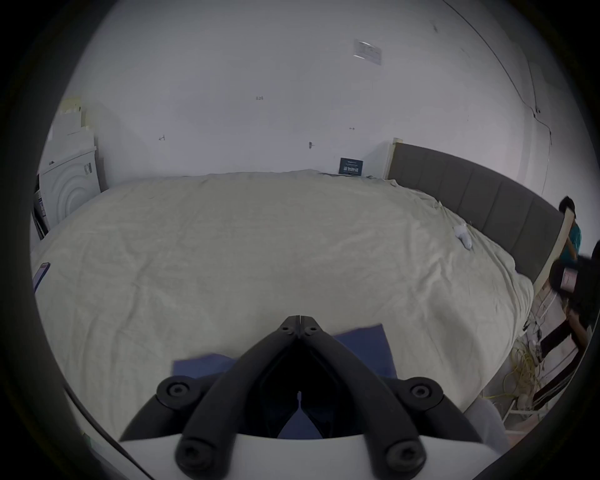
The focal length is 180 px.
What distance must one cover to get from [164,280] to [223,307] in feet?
0.41

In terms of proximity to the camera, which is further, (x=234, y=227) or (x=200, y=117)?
(x=200, y=117)

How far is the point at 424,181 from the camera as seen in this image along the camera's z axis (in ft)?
2.57

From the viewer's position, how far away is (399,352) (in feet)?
0.61

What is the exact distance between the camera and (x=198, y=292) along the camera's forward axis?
0.764ft

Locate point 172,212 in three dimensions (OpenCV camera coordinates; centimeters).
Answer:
(-37.5, -8.2, 43.0)

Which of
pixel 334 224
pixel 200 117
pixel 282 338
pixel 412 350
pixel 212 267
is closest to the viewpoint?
pixel 282 338

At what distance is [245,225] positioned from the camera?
16.13 inches

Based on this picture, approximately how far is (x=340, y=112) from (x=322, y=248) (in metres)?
1.03

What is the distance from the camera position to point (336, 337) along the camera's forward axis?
20.0 cm

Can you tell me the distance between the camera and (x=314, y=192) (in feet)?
2.18

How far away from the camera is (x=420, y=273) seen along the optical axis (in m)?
0.32

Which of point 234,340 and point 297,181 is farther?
point 297,181

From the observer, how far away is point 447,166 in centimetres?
62.3

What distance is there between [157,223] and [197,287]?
0.28 meters

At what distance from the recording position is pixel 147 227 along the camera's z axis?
354 mm

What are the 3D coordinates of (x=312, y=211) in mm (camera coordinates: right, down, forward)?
(34, -86, 511)

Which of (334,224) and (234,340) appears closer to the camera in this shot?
(234,340)

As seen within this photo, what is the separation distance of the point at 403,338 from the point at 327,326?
0.383ft

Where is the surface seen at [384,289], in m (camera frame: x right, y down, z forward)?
(0.147, 0.086, 0.284)

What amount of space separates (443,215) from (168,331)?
3.026ft

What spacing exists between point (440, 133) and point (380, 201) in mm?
1295

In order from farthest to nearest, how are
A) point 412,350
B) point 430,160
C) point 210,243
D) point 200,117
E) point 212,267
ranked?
point 200,117 → point 430,160 → point 210,243 → point 212,267 → point 412,350
